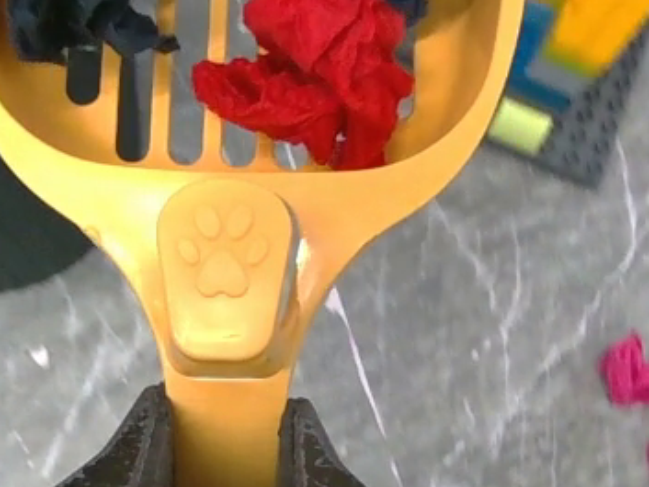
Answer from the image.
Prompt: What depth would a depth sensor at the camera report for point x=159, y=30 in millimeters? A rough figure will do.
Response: 161 mm

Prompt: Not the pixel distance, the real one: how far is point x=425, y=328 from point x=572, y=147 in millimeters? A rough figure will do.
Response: 150 mm

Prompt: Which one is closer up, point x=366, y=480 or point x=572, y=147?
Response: point x=366, y=480

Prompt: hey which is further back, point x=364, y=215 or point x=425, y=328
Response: point x=425, y=328

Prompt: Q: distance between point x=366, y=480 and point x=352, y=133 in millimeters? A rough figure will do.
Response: 339 mm

